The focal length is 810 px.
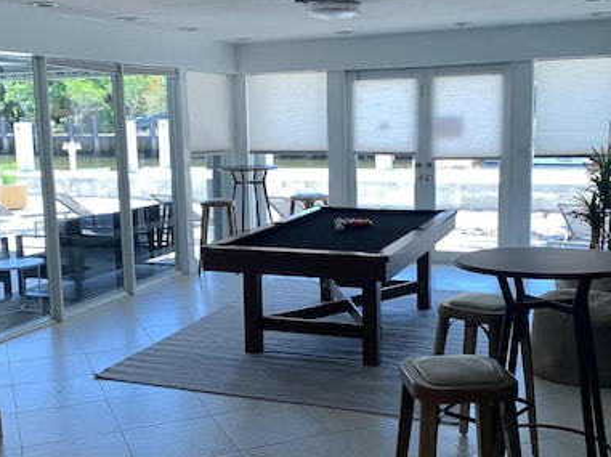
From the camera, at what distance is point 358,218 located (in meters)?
6.52

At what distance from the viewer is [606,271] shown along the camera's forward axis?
277 centimetres

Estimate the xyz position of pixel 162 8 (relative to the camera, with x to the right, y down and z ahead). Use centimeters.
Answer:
(-105, -161, 593)

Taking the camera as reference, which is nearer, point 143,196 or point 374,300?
point 374,300

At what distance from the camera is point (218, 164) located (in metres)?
9.02

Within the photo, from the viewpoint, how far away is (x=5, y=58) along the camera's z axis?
5955 millimetres

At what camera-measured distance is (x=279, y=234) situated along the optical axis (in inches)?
230

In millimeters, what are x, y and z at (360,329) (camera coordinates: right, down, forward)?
(360, 667, 5317)

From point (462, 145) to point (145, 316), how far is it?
3.79 meters

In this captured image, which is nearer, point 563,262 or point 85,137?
point 563,262

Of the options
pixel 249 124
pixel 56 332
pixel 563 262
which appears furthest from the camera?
pixel 249 124

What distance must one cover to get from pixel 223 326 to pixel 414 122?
3.51 metres

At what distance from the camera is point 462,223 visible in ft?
28.0

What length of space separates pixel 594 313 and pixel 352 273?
1.39m

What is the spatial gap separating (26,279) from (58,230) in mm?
465

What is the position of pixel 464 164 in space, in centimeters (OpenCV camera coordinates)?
(165, -67, 840)

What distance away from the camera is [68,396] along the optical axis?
4663mm

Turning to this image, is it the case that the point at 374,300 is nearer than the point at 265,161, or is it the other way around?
the point at 374,300

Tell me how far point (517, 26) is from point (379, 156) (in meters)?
1.94

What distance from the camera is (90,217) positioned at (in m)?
6.91

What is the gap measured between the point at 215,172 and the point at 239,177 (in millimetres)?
270

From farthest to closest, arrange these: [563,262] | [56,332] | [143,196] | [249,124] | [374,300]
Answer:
1. [249,124]
2. [143,196]
3. [56,332]
4. [374,300]
5. [563,262]

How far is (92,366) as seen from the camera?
5250 millimetres
